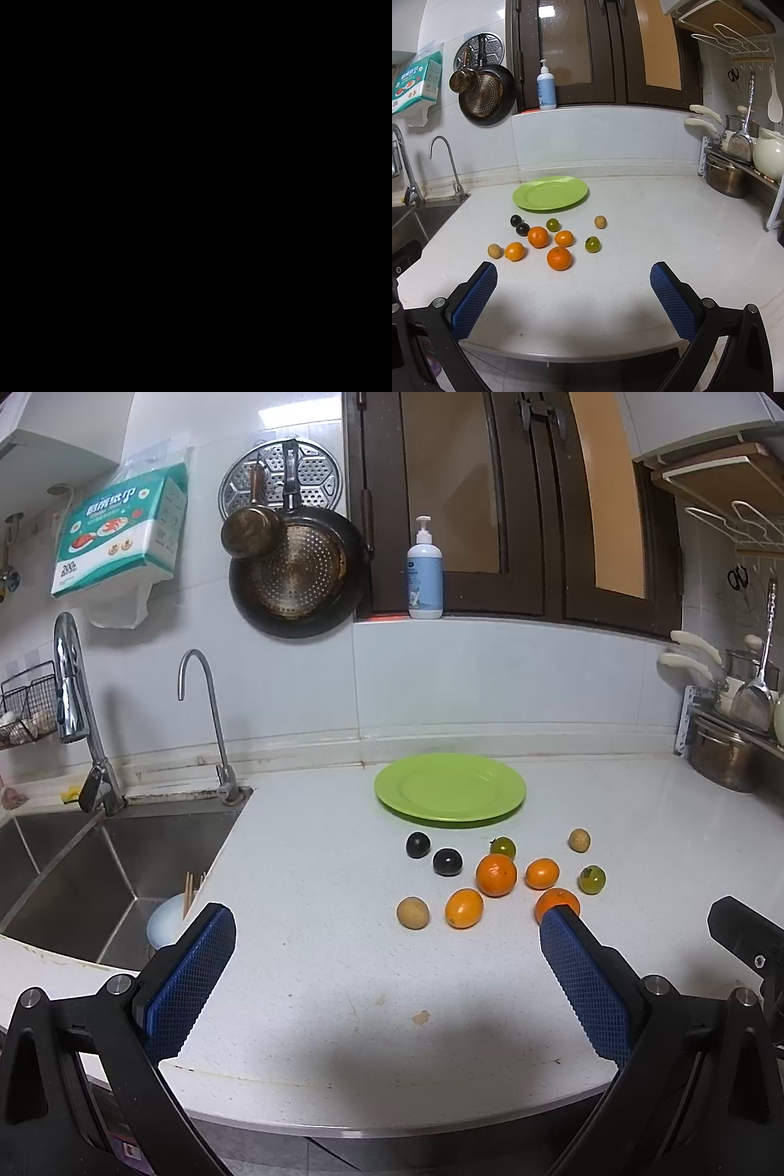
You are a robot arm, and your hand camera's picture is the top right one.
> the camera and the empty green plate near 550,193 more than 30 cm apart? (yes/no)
Yes
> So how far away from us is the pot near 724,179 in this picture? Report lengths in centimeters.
50.1
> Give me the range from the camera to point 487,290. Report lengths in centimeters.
8.4
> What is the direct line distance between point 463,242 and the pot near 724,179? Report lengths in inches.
30.7
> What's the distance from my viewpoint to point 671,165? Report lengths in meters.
0.652
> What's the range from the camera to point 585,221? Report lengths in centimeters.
41.8
